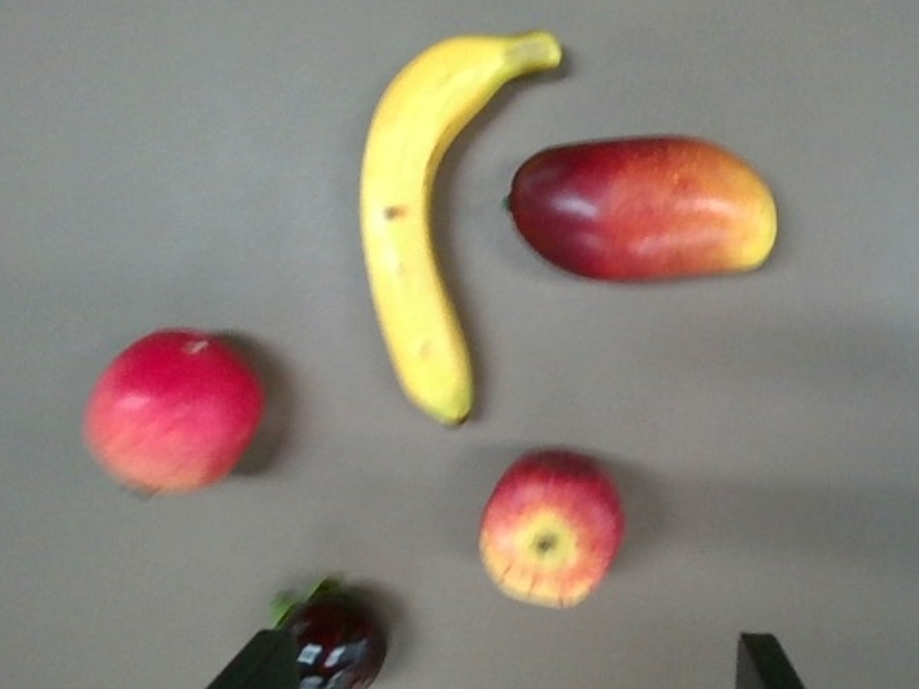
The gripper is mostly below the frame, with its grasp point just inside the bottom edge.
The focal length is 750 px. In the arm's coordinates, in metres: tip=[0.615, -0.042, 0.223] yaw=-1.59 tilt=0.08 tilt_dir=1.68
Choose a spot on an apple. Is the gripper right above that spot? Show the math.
Apple: pixel (550, 522)
Spot straight below the gripper: (573, 486)
Error right in the picture ≈ -0.011 m
Error up in the picture ≈ -0.015 m
Picture right, in the arm's axes = (cos(yaw), sin(yaw)) = (cos(-1.59), sin(-1.59)) = (-0.019, -1.000)
Picture up, in the arm's axes = (-sin(yaw), cos(yaw)) = (1.000, -0.019)
Move = error right × picture right + error up × picture up = -0.011 × (-0.019, -1.000) + (-0.015) × (1.000, -0.019) = (-0.015, 0.011) m
Target = tip + move = (0.615, -0.042) + (-0.015, 0.011) = (0.600, -0.031) m
Length of the move = √((-0.015)² + 0.011²) = 0.019 m
Lined up (within 0.02 m)? 0.019 < 0.02, so yes
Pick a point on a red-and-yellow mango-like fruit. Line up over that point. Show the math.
Red-and-yellow mango-like fruit: pixel (641, 208)
Spot straight below the gripper: (573, 486)
Error right in the picture ≈ 0.033 m
Error up in the picture ≈ 0.124 m
Picture right, in the arm's axes = (cos(yaw), sin(yaw)) = (cos(-1.59), sin(-1.59)) = (-0.019, -1.000)
Picture up, in the arm's axes = (-sin(yaw), cos(yaw)) = (1.000, -0.019)
Move = error right × picture right + error up × picture up = 0.033 × (-0.019, -1.000) + 0.124 × (1.000, -0.019) = (0.123, -0.035) m
Target = tip + move = (0.615, -0.042) + (0.123, -0.035) = (0.738, -0.077) m
Length of the move = √(0.123² + (-0.035)²) = 0.128 m
Lined up before the move (within 0.02 m)? 0.128 ≥ 0.02, so no
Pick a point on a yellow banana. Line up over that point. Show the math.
Yellow banana: pixel (452, 79)
Spot straight below the gripper: (573, 486)
Error right in the picture ≈ -0.053 m
Error up in the picture ≈ 0.188 m
Picture right, in the arm's axes = (cos(yaw), sin(yaw)) = (cos(-1.59), sin(-1.59)) = (-0.019, -1.000)
Picture up, in the arm's axes = (-sin(yaw), cos(yaw)) = (1.000, -0.019)
Move = error right × picture right + error up × picture up = -0.053 × (-0.019, -1.000) + 0.188 × (1.000, -0.019) = (0.189, 0.049) m
Target = tip + move = (0.615, -0.042) + (0.189, 0.049) = (0.804, 0.007) m
Length of the move = √(0.189² + 0.049²) = 0.195 m
Lined up before the move (within 0.02 m)? 0.195 ≥ 0.02, so no
